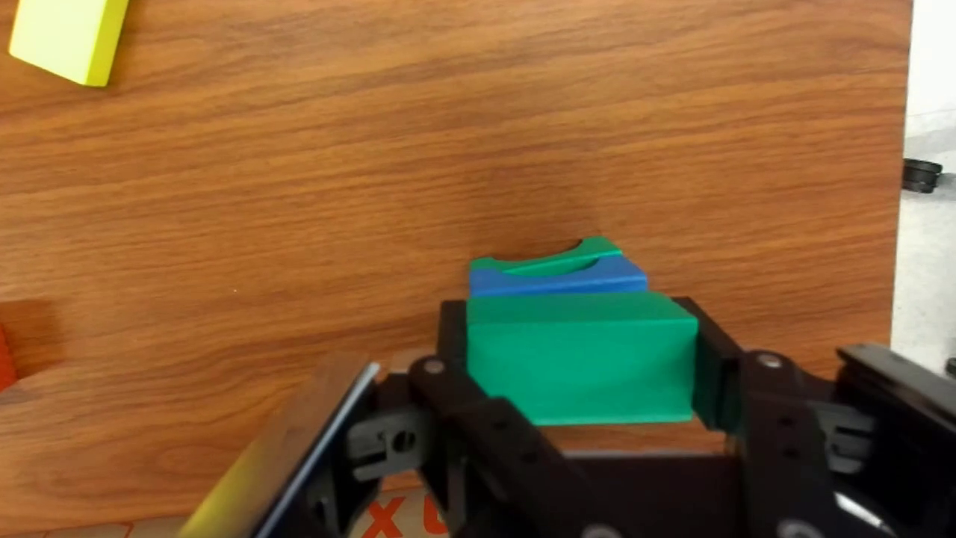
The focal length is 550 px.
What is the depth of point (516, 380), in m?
0.145
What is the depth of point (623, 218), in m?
0.236
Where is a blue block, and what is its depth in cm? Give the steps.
Pixel: (575, 282)
Edges: (470, 278), (643, 272)
Span in pixels = √((643 − 470)² + (278 − 272)²) = 173 px
Real span ≈ 6.2 cm
Distance = focal length × real span ÷ span in pixels = 550 × 6.2 ÷ 173 = 19.7 cm
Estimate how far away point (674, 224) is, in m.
0.237
